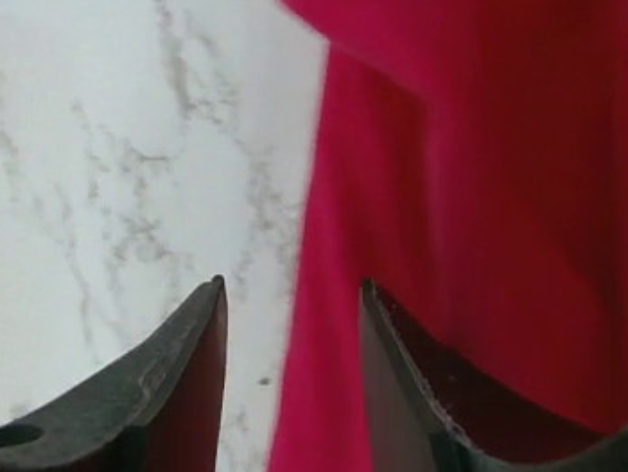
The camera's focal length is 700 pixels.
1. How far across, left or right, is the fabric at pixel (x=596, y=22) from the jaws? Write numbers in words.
right by six centimetres
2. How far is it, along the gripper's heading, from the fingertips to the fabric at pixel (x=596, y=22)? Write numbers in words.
four centimetres
